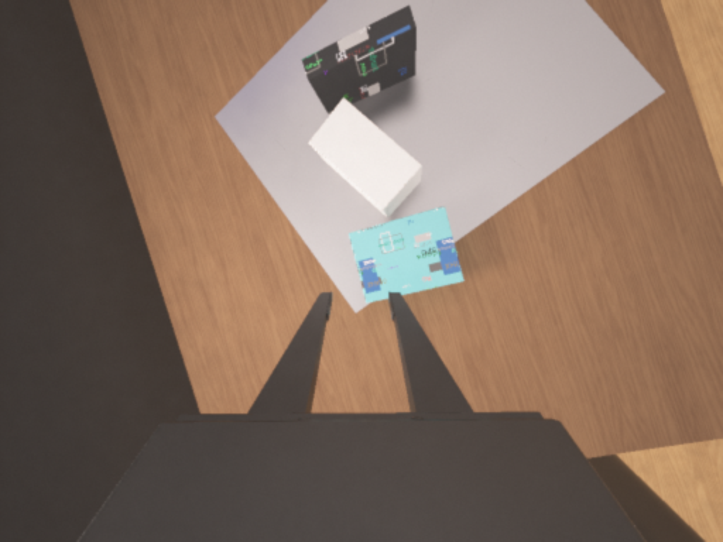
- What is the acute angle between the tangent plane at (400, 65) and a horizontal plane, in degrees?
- about 90°
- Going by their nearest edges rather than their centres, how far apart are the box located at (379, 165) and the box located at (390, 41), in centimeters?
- about 2.3 centimeters
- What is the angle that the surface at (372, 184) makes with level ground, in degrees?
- about 0°
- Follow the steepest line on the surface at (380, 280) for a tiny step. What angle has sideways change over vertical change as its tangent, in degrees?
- about 90°
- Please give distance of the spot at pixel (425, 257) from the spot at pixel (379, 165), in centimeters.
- about 10.0 centimeters
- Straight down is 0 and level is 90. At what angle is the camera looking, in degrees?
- about 11°
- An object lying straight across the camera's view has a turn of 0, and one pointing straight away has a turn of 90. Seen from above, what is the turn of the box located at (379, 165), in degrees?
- about 43°
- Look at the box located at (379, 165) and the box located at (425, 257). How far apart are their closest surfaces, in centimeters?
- about 0.9 centimeters
